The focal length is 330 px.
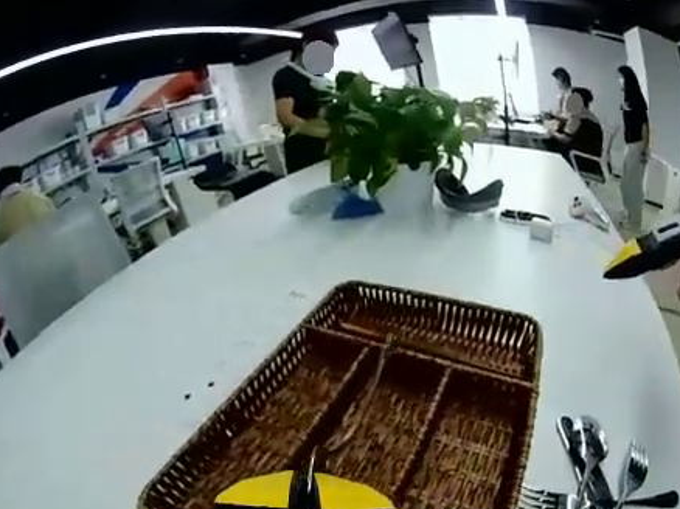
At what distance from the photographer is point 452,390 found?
0.28 m

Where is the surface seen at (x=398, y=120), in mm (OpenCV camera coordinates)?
(117, -265, 599)

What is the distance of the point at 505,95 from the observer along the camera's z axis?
243.3 cm

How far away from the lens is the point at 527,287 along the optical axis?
1.464 feet

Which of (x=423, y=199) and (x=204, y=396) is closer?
(x=204, y=396)

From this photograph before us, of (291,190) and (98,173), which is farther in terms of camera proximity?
(98,173)

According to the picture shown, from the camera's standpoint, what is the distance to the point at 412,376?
302 millimetres

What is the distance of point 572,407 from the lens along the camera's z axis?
0.25 metres

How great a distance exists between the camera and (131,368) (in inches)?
15.65

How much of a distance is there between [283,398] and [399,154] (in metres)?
0.51

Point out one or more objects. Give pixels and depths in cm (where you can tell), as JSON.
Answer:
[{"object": "potted plant", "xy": [401, 129], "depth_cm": 60.5}, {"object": "brown wicker tray", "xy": [242, 410], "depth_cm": 28.1}, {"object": "thin dark utensil", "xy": [311, 464]}]

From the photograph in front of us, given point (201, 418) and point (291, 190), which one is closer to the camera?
point (201, 418)

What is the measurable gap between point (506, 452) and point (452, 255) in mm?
380

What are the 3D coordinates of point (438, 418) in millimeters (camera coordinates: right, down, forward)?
(94, 144, 262)

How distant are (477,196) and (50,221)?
3.785 ft

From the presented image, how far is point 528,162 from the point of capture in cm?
120.4

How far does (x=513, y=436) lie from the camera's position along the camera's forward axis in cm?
23.0

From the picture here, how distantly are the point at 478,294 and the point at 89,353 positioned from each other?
664 mm
